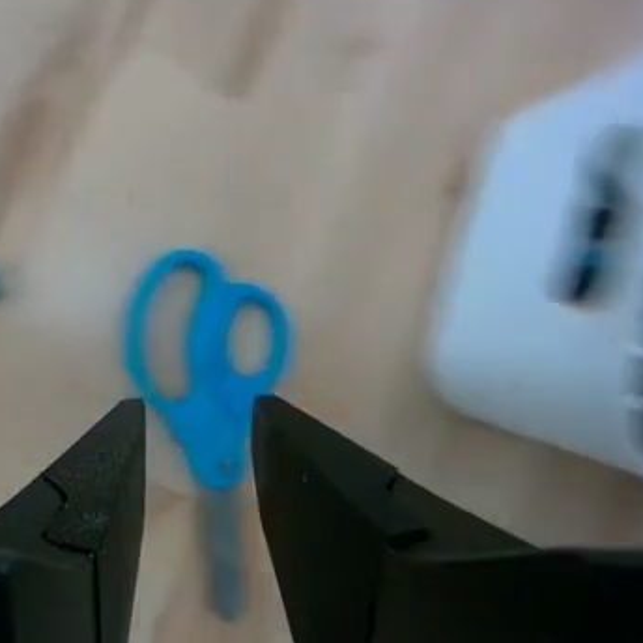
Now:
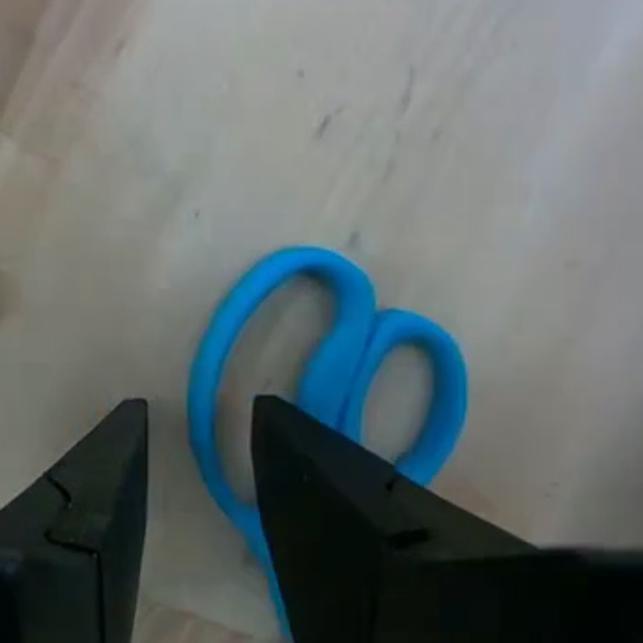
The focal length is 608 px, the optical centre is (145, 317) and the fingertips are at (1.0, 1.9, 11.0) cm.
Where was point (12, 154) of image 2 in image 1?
[21, 206]
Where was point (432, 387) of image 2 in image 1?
[271, 330]
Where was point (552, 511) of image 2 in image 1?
[366, 411]
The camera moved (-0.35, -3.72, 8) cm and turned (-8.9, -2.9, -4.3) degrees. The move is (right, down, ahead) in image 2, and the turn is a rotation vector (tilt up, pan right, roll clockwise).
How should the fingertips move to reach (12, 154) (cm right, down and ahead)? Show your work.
Match in image 1: (21, 206)
Lens distortion: small
Without the rotation = (21, 206) rotated by (8.9, 2.9, 4.3) degrees = (61, 98)
Disparity in y = 98 − 154 = -56 px
Pixels from centre = 98 − 317 = -219 px
Depth = (focal length × move down − pixels from centre × move ahead) ÷ disparity = (608 × (-3.72) − (-219) × 8) ÷ (-56) = (-2261.76 − (-1752)) ÷ (-56) = -509.76 ÷ (-56) = 9.1 cm
Right of the camera = (x − centre x) × depth ÷ focal length = (12 − 145) × 9.1 ÷ 608 = -2.0 cm
Down from the camera = (y − centre y) × depth ÷ focal length = (154 − 317) × 9.1 ÷ 608 = -2.4 cm
From the fingertips = (right, down, depth) − fingertips = (-2.0, -2.4, 9.1) − (1.0, 1.9, 11.0) = (-3.0, -4.3, -1.9) cm
If I closed now, would that point be between the fingertips? no
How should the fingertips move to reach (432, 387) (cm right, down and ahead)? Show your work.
Match in image 1: (271, 330)
Lens distortion: small
Without the rotation = (271, 330) rotated by (8.9, 2.9, 4.3) degrees = (307, 246)
Disparity in y = 246 − 387 = -141 px
Pixels from centre = 246 − 317 = -71 px
Depth = (focal length × move down − pixels from centre × move ahead) ÷ disparity = (608 × (-3.72) − (-71) × 8) ÷ (-141) = (-2261.76 − (-568)) ÷ (-141) = -1693.76 ÷ (-141) = 12.0 cm
Right of the camera = (x − centre x) × depth ÷ focal length = (432 − 145) × 12.0 ÷ 608 = 5.7 cm
Down from the camera = (y − centre y) × depth ÷ focal length = (387 − 317) × 12.0 ÷ 608 = 1.4 cm
From the fingertips = (right, down, depth) − fingertips = (5.7, 1.4, 12.0) − (1.0, 1.9, 11.0) = (4.7, -0.5, 1.0) cm
If I closed now, would that point be between the fingertips? maybe
